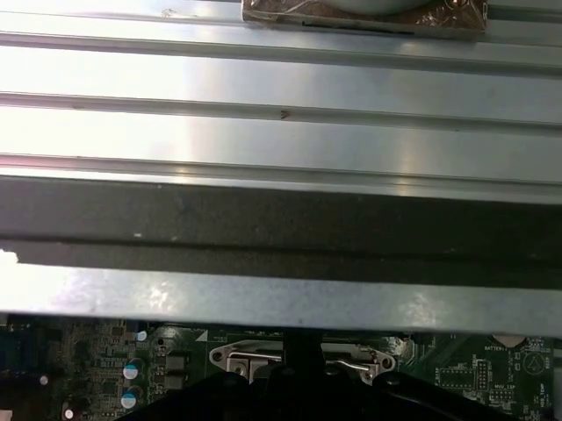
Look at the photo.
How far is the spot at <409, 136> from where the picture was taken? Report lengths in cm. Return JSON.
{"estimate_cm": 22.7}
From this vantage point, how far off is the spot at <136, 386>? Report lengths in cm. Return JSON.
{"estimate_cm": 18.8}
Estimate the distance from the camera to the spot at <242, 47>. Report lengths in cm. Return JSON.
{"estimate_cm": 22.8}
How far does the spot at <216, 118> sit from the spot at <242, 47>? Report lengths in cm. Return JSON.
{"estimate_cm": 5.0}
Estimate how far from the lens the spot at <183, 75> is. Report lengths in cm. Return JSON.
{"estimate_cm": 22.6}
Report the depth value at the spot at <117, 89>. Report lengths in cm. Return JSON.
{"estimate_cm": 22.4}
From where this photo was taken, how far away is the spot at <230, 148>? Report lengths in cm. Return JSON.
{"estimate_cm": 22.5}
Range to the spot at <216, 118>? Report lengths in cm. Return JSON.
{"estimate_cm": 22.6}
